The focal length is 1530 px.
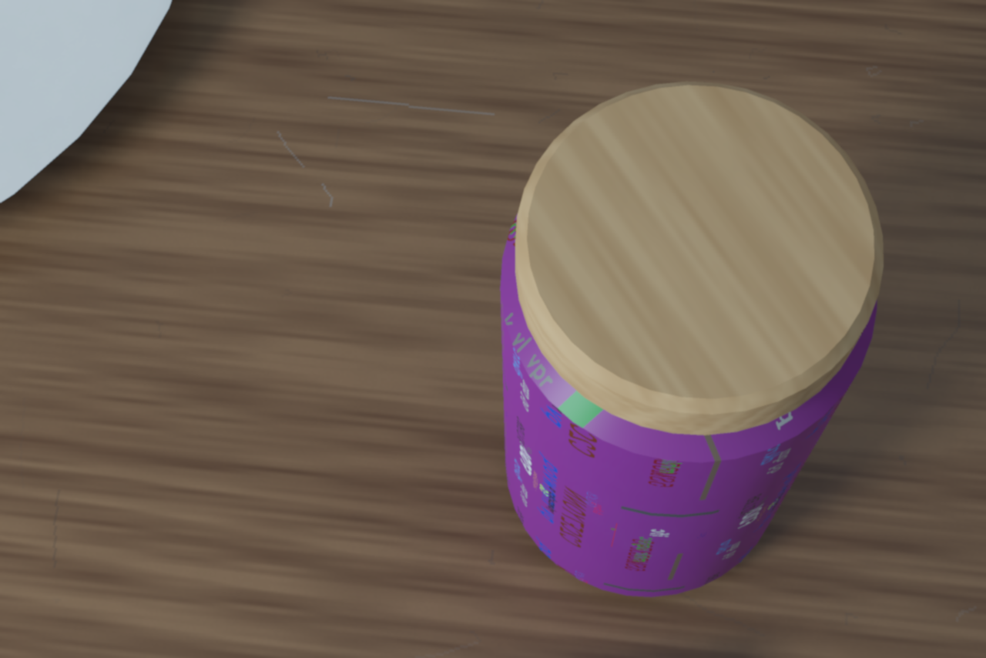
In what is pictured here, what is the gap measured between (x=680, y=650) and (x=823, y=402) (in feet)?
0.40

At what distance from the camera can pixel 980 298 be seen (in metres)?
0.41

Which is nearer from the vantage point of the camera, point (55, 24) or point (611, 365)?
point (611, 365)

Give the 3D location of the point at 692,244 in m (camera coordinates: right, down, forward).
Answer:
(0.034, -0.014, 0.262)

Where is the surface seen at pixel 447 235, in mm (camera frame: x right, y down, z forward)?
(-12, -25, 414)

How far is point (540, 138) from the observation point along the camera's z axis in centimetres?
42.5

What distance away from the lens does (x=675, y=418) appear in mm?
256

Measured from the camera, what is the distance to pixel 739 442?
0.27 m

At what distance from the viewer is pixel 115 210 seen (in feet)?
1.37

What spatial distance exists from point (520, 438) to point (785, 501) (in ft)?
0.32

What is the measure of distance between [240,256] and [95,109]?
5.5 centimetres

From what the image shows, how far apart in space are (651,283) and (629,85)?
0.599ft

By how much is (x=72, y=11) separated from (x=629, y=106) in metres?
0.22

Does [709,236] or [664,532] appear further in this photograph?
[664,532]

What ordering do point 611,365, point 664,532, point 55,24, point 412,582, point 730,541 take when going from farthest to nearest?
1. point 55,24
2. point 412,582
3. point 730,541
4. point 664,532
5. point 611,365

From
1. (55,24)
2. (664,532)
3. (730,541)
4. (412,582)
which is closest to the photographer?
(664,532)

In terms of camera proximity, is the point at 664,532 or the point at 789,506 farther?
the point at 789,506

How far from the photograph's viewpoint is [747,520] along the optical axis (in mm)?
321

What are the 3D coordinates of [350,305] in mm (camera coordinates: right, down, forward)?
(-38, -6, 407)

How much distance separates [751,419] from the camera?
0.26m

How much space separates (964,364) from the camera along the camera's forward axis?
398mm

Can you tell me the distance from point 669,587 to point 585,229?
0.422 feet

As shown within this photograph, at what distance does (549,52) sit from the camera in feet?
1.43
